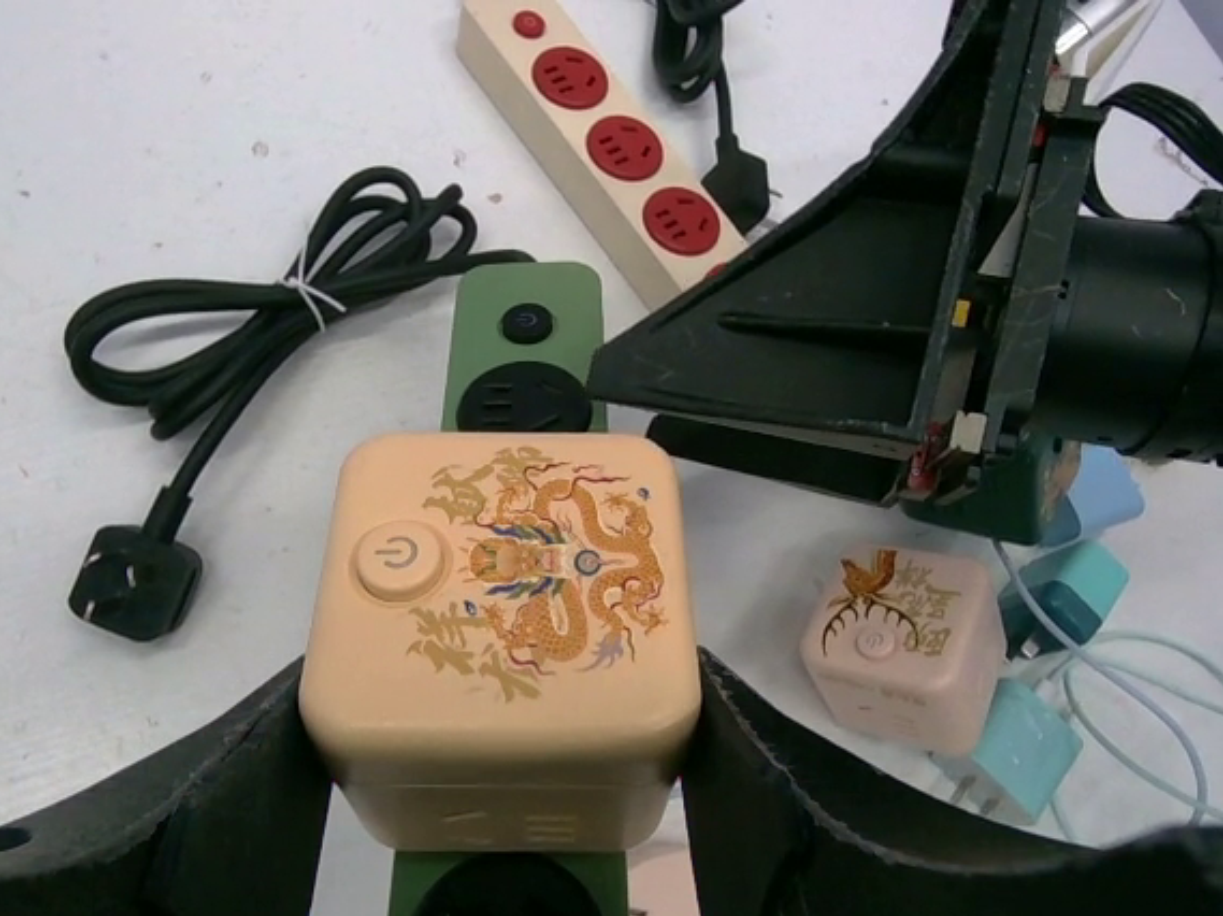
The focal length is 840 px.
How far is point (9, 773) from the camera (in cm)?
27.6
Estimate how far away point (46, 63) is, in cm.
36.7
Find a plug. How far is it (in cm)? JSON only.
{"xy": [740, 181], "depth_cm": 39.0}
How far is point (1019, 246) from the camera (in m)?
0.192
